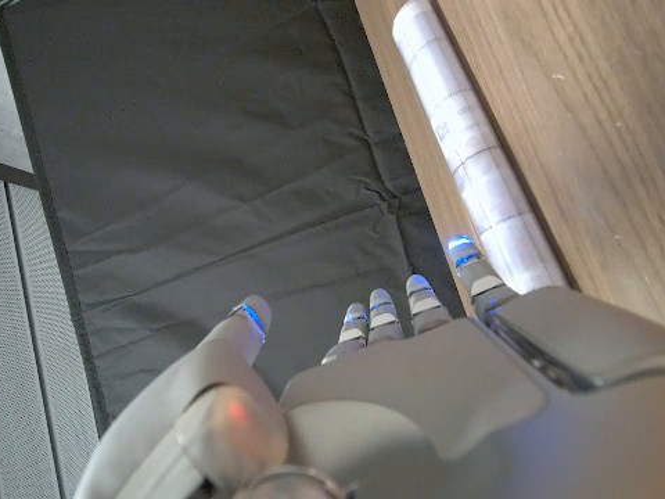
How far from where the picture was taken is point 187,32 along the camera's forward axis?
2.179 feet

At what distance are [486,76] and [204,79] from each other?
605 mm

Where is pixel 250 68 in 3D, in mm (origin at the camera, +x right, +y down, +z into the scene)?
(-171, -339, 637)

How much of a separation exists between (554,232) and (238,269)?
0.536 metres

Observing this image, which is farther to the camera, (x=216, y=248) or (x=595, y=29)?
(x=216, y=248)

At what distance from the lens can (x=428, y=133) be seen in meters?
0.409

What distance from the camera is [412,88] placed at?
16.59 inches

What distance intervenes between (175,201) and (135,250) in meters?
0.141

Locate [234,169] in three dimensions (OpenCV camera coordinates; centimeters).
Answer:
(-20.5, -15.1, 63.4)

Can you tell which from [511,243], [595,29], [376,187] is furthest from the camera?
[376,187]

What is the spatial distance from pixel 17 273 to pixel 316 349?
4.613 ft

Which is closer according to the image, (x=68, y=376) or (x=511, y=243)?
(x=511, y=243)

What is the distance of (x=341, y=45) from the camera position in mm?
608

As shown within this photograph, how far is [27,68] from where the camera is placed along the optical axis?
73.4 cm

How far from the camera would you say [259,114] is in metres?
0.630

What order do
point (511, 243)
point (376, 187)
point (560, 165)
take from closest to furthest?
point (560, 165), point (511, 243), point (376, 187)

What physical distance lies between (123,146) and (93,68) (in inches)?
7.60

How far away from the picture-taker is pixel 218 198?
0.637 m

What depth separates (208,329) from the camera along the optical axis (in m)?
0.631

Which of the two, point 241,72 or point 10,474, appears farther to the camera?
point 10,474

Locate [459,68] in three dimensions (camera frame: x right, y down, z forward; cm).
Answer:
(10.0, -13.2, 26.0)

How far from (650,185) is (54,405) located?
5.511 feet

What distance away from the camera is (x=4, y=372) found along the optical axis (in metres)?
1.025
